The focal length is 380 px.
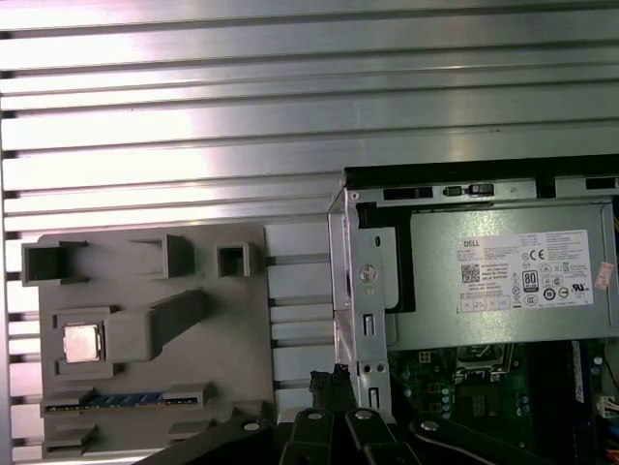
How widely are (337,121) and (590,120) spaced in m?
0.256

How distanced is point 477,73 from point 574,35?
4.22 inches

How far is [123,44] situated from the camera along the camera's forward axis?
38.1 centimetres

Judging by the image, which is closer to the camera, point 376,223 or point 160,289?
point 376,223

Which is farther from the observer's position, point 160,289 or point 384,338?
point 160,289

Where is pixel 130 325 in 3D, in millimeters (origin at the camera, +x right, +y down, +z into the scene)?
(-106, 52, 225)

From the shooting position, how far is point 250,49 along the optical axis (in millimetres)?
382

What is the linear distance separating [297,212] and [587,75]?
32.6cm

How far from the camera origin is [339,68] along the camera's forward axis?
1.253 feet

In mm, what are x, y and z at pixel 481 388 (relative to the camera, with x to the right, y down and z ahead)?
(159, 140, 351)

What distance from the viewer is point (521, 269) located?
216 mm

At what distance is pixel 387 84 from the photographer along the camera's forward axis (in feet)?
1.253

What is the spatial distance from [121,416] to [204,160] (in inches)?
10.14

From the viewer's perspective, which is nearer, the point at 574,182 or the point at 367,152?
the point at 574,182

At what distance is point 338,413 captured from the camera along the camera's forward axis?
122mm

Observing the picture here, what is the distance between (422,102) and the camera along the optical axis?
38.1 centimetres

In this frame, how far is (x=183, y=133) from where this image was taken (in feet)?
1.241

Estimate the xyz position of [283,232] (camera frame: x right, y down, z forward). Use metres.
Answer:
(-0.025, -0.004, 0.375)

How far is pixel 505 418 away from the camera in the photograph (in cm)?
35.2

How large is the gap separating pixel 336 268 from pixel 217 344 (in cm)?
13.5

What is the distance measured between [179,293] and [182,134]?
156 millimetres
